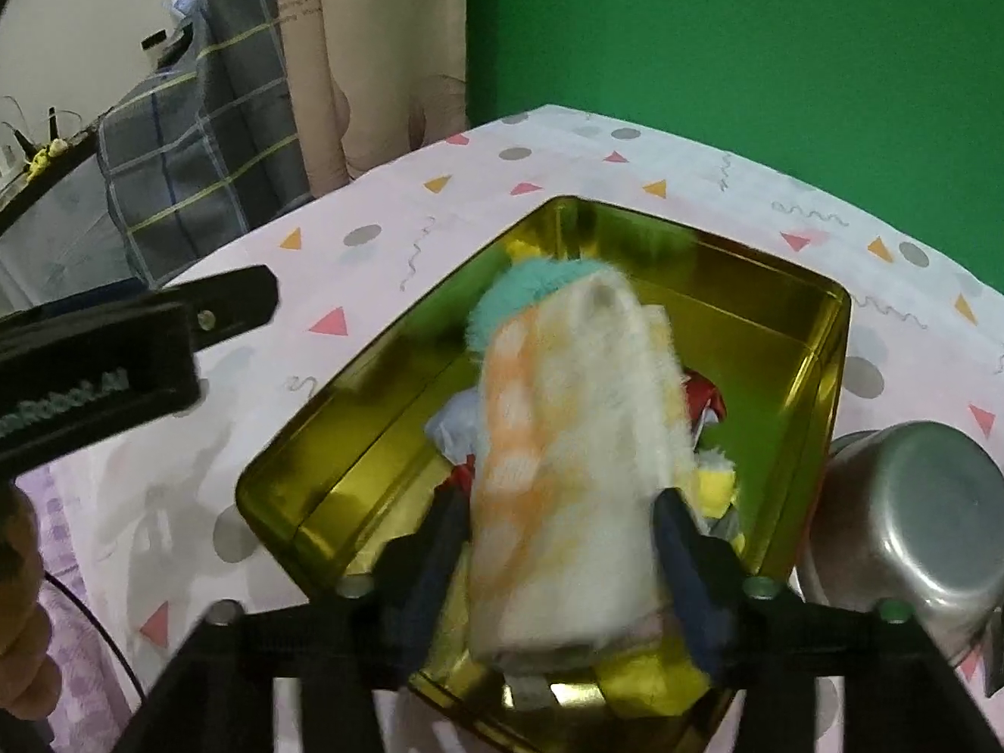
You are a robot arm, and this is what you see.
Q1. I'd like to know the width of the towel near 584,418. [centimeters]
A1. 6.3 cm

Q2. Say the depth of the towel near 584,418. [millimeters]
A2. 129 mm

